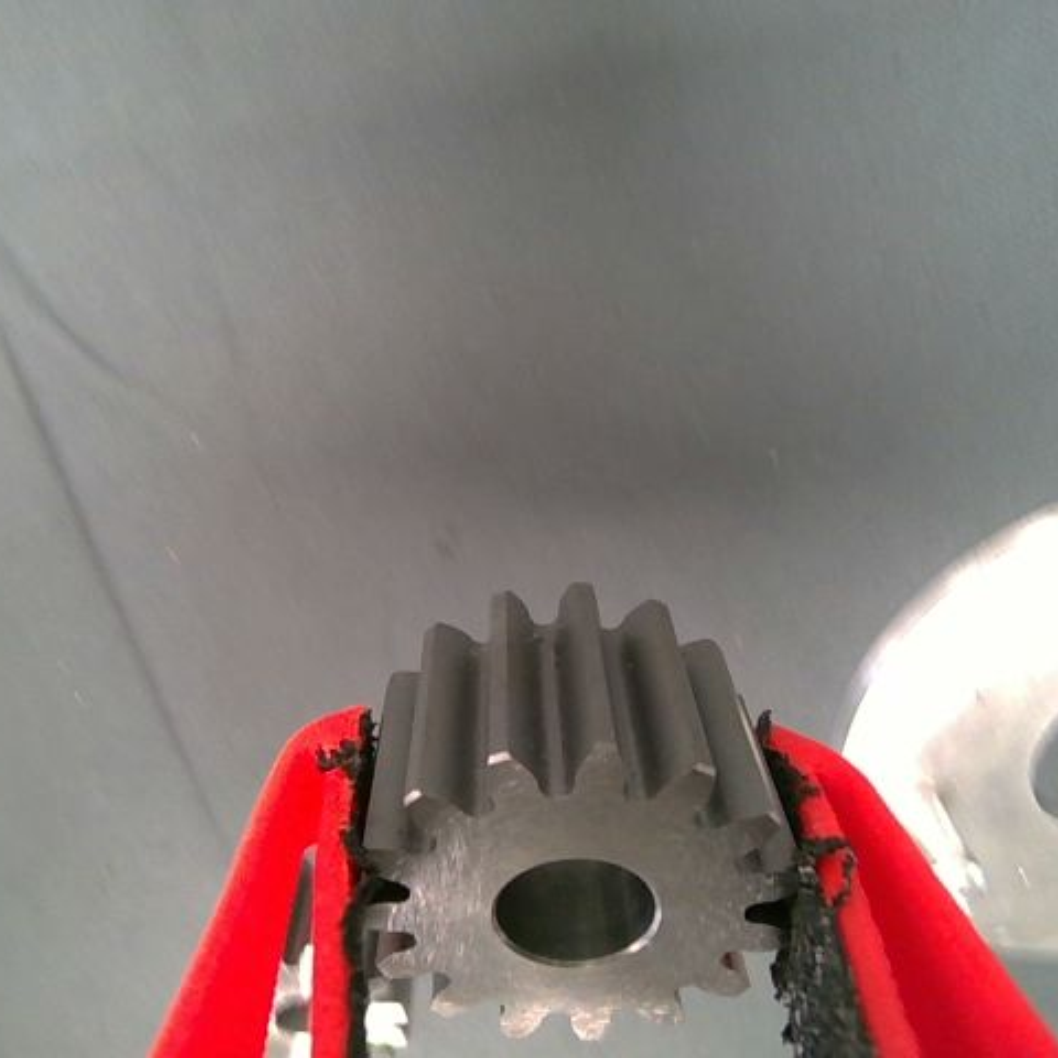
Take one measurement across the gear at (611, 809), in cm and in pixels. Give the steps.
Physical size ≈ 3.6 cm
Opposite edges: (365, 823), (777, 800)
Apparent size = sqrt((777 - 365)^2 + (823 - 800)^2) = 413 px
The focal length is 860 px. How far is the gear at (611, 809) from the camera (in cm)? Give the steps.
Distance from the camera = focal length * physical size / apparent size = 860 * 3.6 / 413 = 7.5 cm
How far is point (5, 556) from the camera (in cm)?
18.7
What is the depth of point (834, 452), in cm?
17.3
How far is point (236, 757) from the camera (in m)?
0.212
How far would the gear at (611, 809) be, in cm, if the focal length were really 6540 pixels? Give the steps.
Distance from the camera = focal length * physical size / apparent size = 6540 * 3.6 / 413 = 57.0 cm
